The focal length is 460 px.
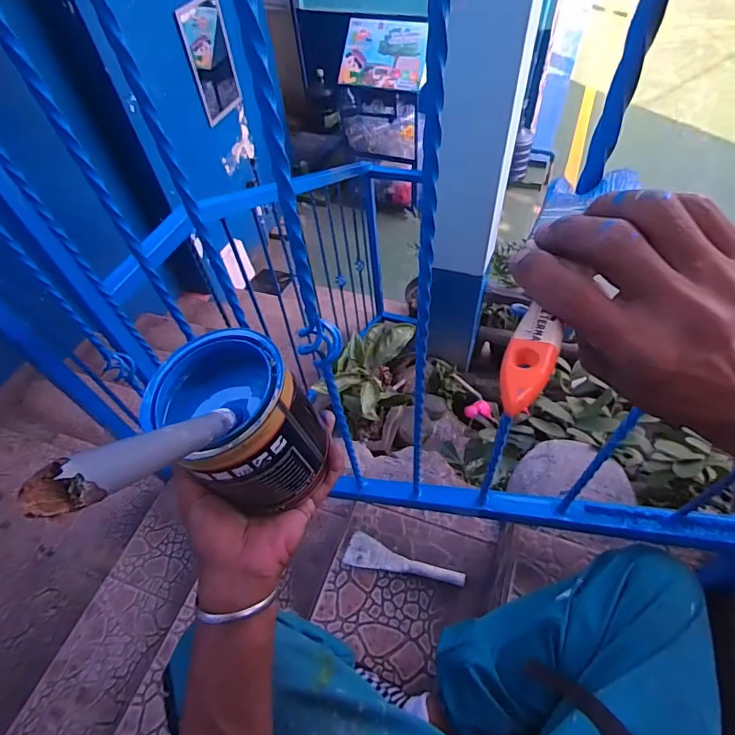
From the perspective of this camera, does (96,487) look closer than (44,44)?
Yes

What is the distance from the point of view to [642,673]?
1.750 ft

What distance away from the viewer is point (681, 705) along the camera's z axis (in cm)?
53.0

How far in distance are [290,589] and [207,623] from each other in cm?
79.6

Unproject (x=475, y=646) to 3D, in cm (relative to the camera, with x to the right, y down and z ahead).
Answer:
(15.5, 39.9, 65.5)

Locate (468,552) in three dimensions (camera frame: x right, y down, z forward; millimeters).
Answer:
(204, 374, 923)

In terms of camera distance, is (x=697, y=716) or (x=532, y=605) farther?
(x=532, y=605)

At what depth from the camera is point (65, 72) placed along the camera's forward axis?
423mm

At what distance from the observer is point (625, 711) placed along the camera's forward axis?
516 mm

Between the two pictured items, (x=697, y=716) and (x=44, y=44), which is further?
(x=697, y=716)

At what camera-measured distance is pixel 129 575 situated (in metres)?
1.29

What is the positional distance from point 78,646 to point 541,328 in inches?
59.20

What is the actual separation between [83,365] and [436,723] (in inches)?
34.85

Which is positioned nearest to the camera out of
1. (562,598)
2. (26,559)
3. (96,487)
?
(96,487)

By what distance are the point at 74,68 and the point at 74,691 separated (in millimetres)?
1390

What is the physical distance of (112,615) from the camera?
1.24 metres

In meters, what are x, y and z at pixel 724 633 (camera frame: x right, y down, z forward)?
(0.529, 0.394, 0.680)

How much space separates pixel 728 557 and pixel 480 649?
16.14 inches

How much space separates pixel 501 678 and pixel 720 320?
0.60 metres

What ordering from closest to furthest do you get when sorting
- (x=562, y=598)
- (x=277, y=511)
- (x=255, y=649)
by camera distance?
(x=255, y=649)
(x=277, y=511)
(x=562, y=598)

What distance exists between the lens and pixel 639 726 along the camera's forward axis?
1.674ft

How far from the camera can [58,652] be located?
3.961ft

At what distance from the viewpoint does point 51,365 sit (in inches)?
41.26
